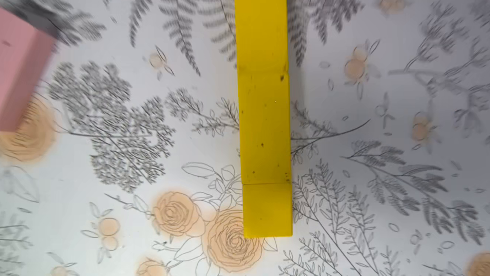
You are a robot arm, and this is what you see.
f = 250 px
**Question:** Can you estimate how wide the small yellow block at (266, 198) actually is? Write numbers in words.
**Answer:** twenty-nine millimetres

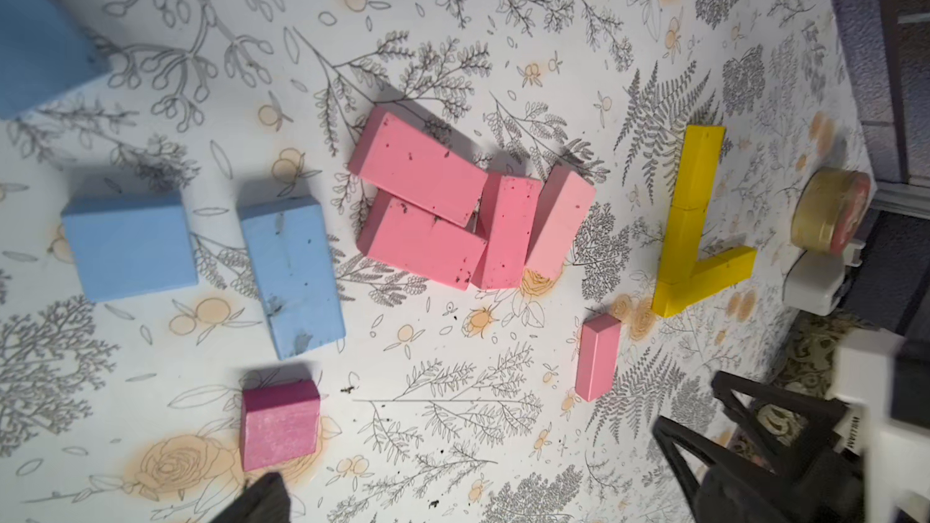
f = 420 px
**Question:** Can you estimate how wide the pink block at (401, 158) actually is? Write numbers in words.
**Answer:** twenty-nine millimetres

